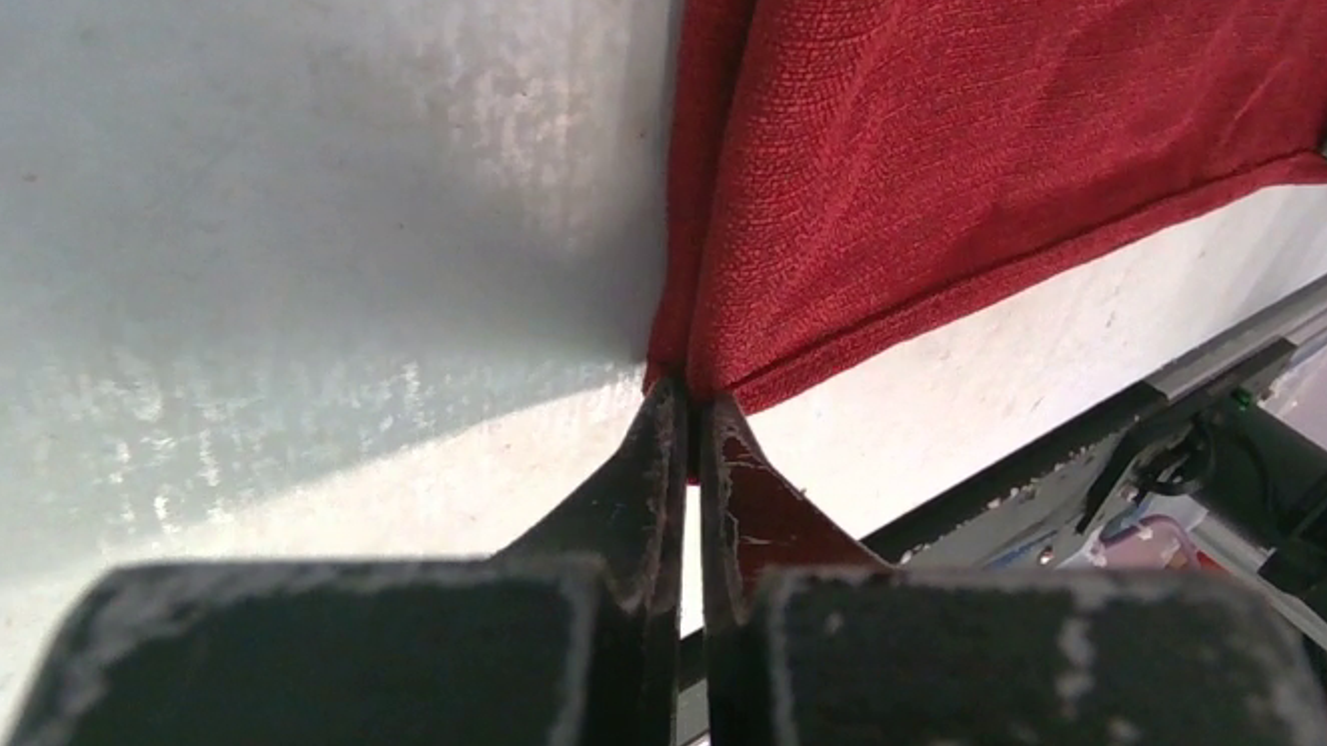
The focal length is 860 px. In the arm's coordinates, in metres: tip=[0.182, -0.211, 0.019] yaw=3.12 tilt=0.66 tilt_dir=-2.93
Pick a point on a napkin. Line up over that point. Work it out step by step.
Napkin: pixel (1015, 63)
Where the gripper would land: (661, 369)
Offset right in the image ~ 0.079 m
Offset up in the image ~ 0.039 m
Image right, in the arm's axes = (cos(yaw), sin(yaw)) = (cos(3.12), sin(3.12)) = (-1.000, 0.022)
Image up, in the arm's axes = (-sin(yaw), cos(yaw)) = (-0.022, -1.000)
Move = offset right * image right + offset up * image up = 0.079 * (-1.000, 0.022) + 0.039 * (-0.022, -1.000) = (-0.080, -0.037) m
Goal = tip + move = (0.182, -0.211) + (-0.080, -0.037) = (0.102, -0.248) m
Distance to move = sqrt((-0.080)**2 + (-0.037)**2) = 0.088 m
Lined up before moving (within 0.02 m)? 0.088 >= 0.02, so no
